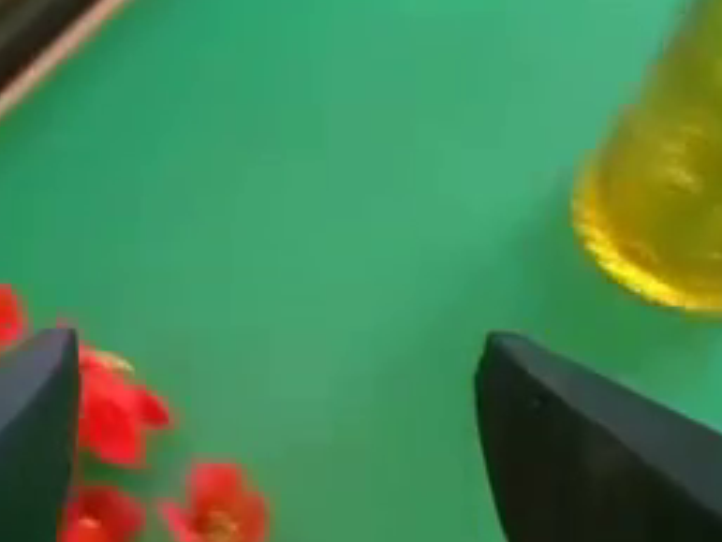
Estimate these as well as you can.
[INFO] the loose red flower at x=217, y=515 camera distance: 24.5cm.
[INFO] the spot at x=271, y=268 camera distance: 27.8cm.
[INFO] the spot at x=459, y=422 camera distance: 26.4cm.
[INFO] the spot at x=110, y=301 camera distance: 26.8cm.
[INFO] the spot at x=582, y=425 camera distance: 8.7cm.
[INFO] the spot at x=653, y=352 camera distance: 28.0cm.
